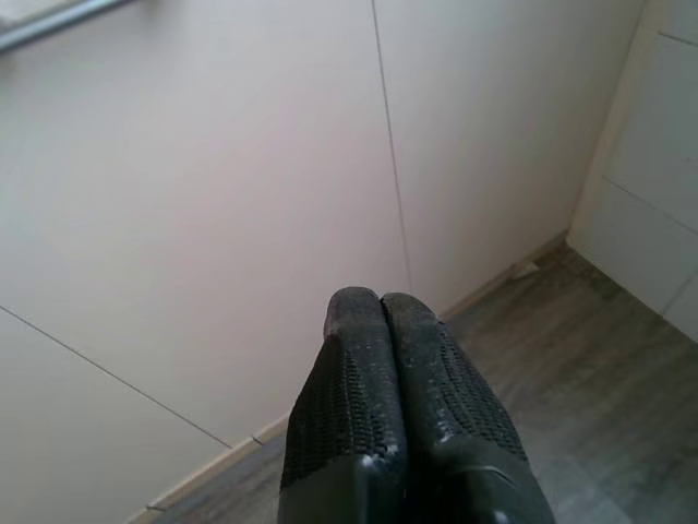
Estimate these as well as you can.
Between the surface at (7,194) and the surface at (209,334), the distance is 258 mm.
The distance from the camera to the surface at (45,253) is 351 mm.
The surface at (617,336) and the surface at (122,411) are 818 mm apart.
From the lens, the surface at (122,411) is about 522 mm away.
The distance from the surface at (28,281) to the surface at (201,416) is 339 mm.
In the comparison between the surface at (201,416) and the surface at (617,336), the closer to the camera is the surface at (201,416).
